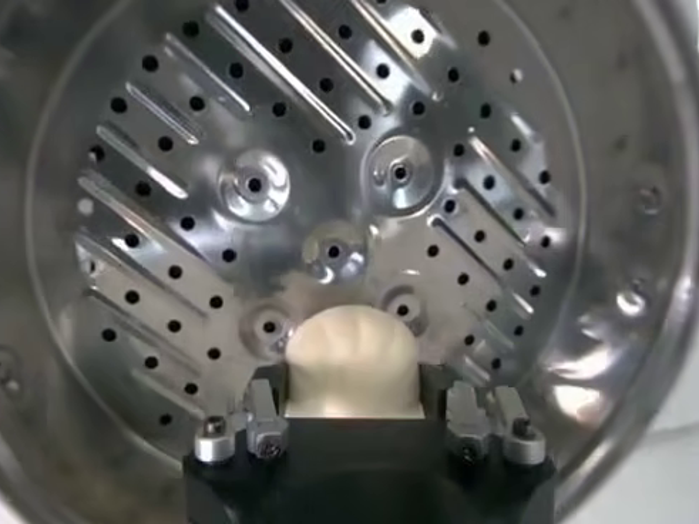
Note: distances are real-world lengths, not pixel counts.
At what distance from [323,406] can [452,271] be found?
9.8 cm

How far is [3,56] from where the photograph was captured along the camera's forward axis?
14.9 cm

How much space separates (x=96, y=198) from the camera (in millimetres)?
209

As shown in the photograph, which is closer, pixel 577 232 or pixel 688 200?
pixel 688 200

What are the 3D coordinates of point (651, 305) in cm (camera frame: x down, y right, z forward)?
(2.0, 13.7, 21.9)

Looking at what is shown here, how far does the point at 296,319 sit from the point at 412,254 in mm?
69

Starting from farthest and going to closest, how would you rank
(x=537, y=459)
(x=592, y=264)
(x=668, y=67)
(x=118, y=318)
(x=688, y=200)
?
(x=592, y=264), (x=118, y=318), (x=688, y=200), (x=668, y=67), (x=537, y=459)

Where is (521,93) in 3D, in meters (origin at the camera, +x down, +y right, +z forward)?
(-0.084, 0.085, 0.238)

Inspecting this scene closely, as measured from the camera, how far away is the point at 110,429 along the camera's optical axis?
0.224 meters

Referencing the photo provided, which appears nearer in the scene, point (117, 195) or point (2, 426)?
point (2, 426)

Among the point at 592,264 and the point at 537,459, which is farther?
the point at 592,264

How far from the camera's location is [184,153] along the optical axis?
0.699 feet

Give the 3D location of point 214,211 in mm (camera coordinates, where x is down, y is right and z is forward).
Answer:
(-24, -65, 223)

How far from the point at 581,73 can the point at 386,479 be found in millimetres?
198

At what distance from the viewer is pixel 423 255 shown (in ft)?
0.816

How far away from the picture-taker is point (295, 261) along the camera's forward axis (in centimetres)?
23.7

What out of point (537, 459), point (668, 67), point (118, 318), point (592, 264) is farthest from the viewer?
point (592, 264)

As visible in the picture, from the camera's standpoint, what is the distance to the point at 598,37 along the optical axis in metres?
0.198

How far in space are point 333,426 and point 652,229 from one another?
0.554 feet

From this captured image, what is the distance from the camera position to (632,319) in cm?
22.6

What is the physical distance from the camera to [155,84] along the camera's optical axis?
203 millimetres

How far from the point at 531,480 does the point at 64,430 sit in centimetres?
18.6

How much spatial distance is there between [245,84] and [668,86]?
0.171 meters
